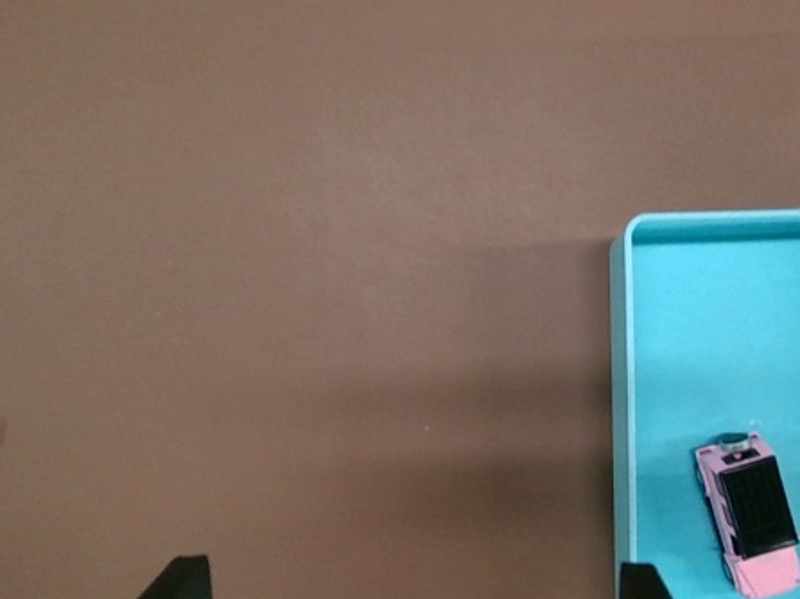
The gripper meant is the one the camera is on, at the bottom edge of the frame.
The left/right displacement of the pink jeep toy located at column 747, row 517 relative to the tool tip is 21.4 cm right.
Looking down the gripper's axis, the fingertips are behind the pink jeep toy located at column 747, row 517 by 31.7 cm.
